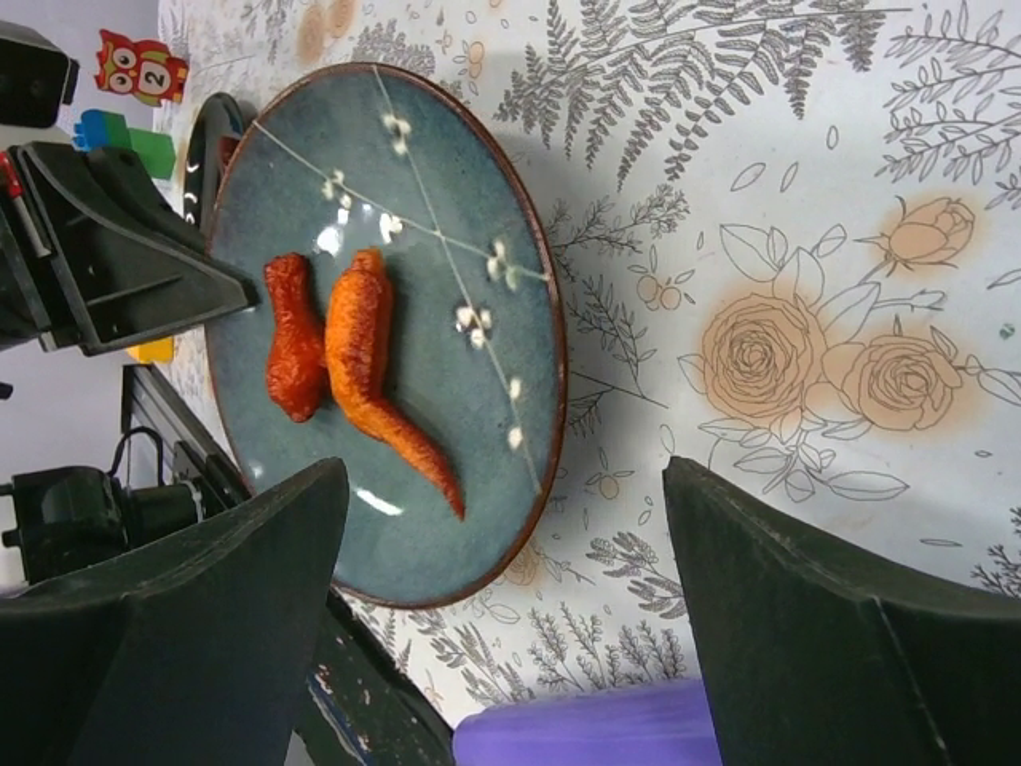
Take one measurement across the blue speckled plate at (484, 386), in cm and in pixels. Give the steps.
Real size ≈ 19.9 cm
Opposite edges: (386, 67), (386, 602)
Size in pixels = 602 − 67 = 535 px
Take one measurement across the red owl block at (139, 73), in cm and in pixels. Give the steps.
Real size ≈ 5.0 cm
Opposite edges: (134, 96), (147, 40)
Size in pixels = √((147 − 134)² + (96 − 40)²) = 57 px
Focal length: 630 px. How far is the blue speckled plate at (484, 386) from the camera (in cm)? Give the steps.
Depth = focal length × real size ÷ size in pixels = 630 × 19.9 ÷ 535 = 23.4 cm
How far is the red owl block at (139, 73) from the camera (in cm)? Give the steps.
Depth = focal length × real size ÷ size in pixels = 630 × 5.0 ÷ 57 = 55.3 cm
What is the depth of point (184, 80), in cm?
59.1
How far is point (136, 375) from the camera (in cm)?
78.4
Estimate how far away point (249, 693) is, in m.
0.094
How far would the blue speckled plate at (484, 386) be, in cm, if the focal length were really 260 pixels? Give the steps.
Depth = focal length × real size ÷ size in pixels = 260 × 19.9 ÷ 535 = 9.7 cm
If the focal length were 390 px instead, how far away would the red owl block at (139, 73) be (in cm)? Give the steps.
Depth = focal length × real size ÷ size in pixels = 390 × 5.0 ÷ 57 = 34.2 cm
